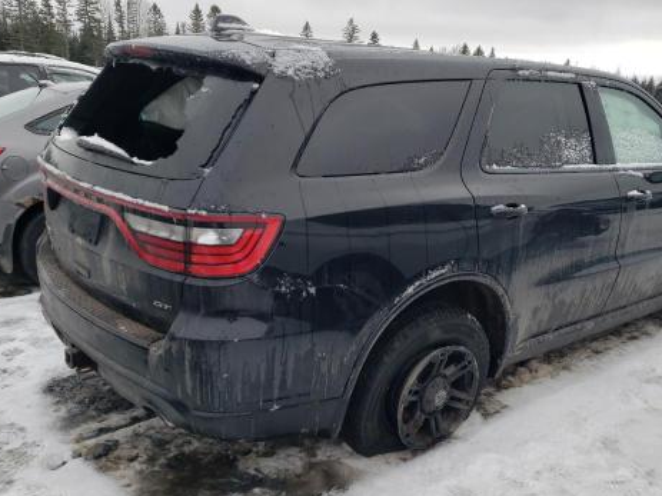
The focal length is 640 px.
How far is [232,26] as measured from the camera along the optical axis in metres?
3.14

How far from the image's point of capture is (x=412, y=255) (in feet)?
8.39

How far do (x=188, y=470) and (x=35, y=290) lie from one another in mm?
2762

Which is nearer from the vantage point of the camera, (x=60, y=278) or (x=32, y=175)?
(x=60, y=278)

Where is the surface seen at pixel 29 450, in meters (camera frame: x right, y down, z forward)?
(-1.35, 0.91, 2.94)

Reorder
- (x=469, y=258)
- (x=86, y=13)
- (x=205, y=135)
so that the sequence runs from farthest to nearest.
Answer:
(x=86, y=13) → (x=469, y=258) → (x=205, y=135)

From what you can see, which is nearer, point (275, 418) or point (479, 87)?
point (275, 418)

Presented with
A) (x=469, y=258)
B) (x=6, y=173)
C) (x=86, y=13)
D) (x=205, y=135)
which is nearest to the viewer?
(x=205, y=135)

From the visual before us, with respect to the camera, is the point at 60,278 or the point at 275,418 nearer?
the point at 275,418

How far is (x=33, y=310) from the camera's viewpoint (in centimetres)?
449

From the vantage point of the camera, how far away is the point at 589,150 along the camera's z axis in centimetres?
343

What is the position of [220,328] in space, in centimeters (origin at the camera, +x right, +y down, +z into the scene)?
(-37, 27, 219)

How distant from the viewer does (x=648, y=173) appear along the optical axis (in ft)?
12.3

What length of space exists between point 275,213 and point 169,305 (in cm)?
50

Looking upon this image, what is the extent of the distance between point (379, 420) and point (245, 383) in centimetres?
79

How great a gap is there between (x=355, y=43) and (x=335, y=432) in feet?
5.72

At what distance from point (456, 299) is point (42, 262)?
6.50 ft

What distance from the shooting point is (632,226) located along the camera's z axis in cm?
365

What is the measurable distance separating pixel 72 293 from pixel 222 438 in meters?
0.97

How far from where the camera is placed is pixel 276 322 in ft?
7.38

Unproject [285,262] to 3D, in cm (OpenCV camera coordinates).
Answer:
(-16, 5, 222)

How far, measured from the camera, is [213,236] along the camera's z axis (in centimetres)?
212

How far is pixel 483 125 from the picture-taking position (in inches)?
114
